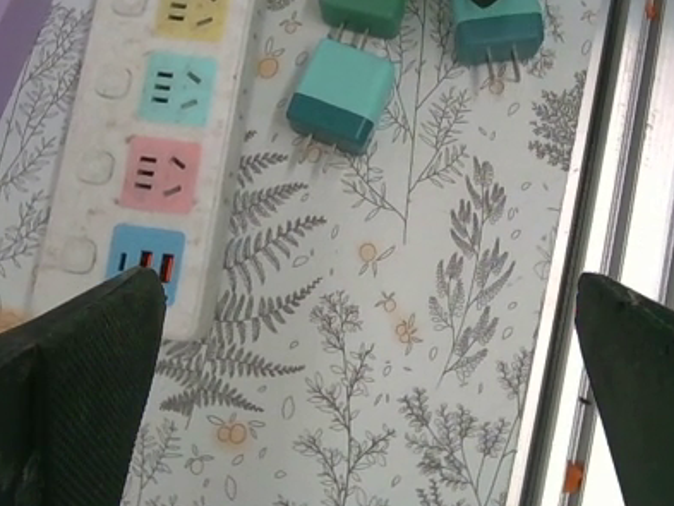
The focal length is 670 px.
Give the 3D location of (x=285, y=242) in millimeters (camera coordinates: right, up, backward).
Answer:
(-25, 6, -336)

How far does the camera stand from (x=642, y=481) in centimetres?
11.4

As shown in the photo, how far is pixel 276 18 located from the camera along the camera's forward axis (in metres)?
0.348

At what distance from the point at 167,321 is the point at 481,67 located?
0.198m

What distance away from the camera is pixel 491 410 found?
0.323 m

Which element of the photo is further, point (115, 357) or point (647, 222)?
point (647, 222)

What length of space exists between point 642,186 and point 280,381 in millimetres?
203

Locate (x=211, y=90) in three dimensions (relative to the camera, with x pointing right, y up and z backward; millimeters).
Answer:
(-59, 77, -314)

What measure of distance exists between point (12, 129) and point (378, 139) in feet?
0.626

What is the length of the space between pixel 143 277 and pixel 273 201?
0.649 ft

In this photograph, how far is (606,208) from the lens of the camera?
1.078 feet

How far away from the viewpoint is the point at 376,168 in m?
0.337

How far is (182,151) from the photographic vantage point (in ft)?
1.025

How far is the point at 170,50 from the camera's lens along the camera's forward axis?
12.49 inches

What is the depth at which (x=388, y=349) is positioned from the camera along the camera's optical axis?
32.8cm

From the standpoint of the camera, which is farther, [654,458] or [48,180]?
[48,180]

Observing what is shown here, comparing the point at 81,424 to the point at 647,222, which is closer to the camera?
the point at 81,424
